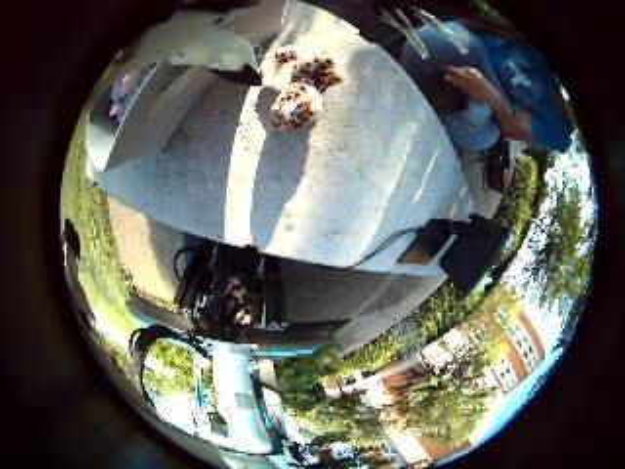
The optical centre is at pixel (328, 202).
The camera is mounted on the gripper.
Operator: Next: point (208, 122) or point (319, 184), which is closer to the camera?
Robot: point (208, 122)
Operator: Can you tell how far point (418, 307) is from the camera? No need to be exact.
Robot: 3.51 m
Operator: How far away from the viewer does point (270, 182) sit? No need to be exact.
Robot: 0.28 m
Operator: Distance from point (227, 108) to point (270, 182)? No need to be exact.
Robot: 0.17 m
